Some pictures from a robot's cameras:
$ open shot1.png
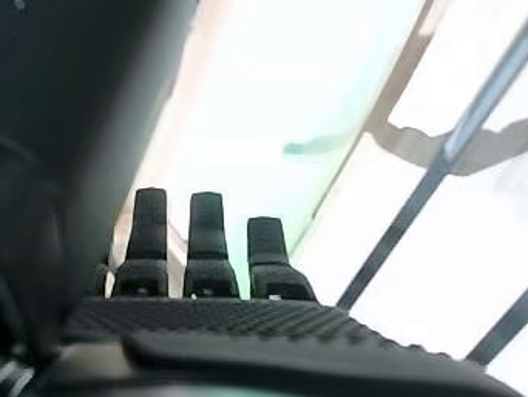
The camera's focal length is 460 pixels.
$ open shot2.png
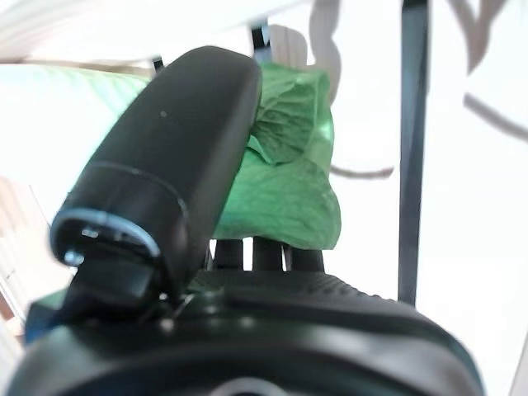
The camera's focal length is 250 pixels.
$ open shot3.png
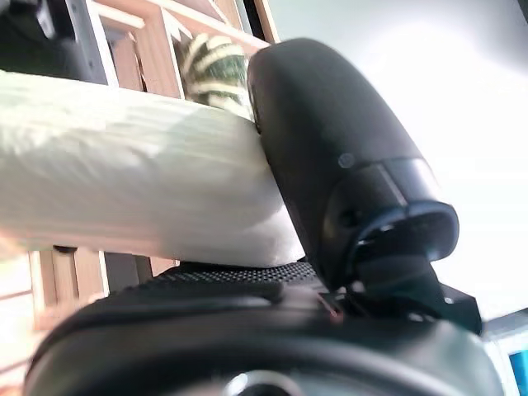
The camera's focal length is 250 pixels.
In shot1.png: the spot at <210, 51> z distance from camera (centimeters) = 40.1
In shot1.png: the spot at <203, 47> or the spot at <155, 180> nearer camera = spot at <203, 47>
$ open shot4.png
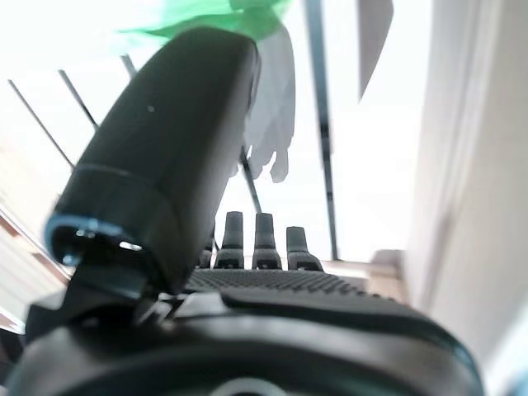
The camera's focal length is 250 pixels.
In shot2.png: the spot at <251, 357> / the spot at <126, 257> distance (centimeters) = 2.9
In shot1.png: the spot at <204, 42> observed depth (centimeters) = 39.6
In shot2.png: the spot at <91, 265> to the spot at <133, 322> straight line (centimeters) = 1.3
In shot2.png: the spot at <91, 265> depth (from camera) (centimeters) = 4.7
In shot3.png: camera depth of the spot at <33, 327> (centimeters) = 37.1
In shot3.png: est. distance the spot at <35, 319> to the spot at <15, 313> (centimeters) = 2.9
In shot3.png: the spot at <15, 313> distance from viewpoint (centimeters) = 35.9
